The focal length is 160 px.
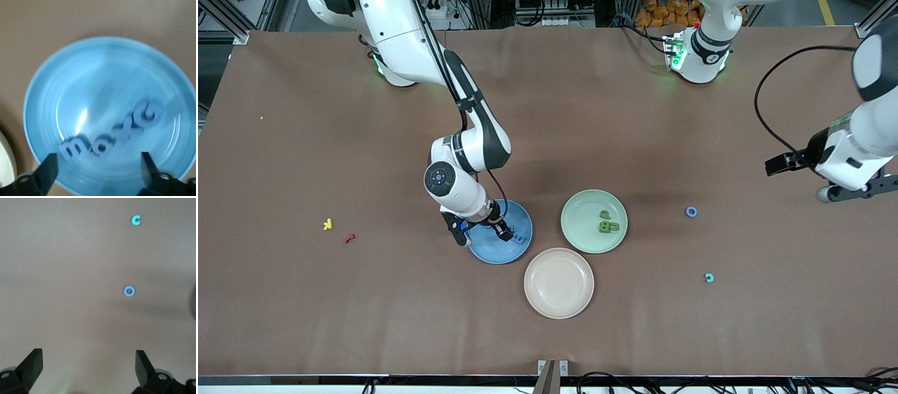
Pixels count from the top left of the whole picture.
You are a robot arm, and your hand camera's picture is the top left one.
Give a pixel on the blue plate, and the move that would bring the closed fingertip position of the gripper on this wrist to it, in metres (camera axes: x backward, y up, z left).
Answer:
[113, 73], offset (-0.013, 0.088, -0.016)

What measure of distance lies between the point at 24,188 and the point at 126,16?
171mm

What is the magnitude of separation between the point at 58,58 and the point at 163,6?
11.9cm

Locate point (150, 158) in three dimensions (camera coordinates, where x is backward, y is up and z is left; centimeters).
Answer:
(-13.1, -5.2, -4.5)

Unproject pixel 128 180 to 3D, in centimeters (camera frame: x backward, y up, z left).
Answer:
(-20.6, -11.0, -4.1)

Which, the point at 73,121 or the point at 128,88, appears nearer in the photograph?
the point at 128,88

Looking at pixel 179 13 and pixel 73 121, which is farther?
pixel 73 121

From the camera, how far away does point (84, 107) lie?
19.7 centimetres

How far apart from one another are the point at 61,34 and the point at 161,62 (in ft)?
0.376

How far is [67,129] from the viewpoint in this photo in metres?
0.208

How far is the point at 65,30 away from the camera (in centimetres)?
17.9

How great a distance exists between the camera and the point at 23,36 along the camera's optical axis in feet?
0.628

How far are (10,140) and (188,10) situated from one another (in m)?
0.280

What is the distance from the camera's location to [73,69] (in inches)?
7.09

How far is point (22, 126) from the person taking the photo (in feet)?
0.759

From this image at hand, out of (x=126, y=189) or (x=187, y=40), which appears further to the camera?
(x=126, y=189)

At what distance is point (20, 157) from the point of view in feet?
0.817

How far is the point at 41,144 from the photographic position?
0.203m
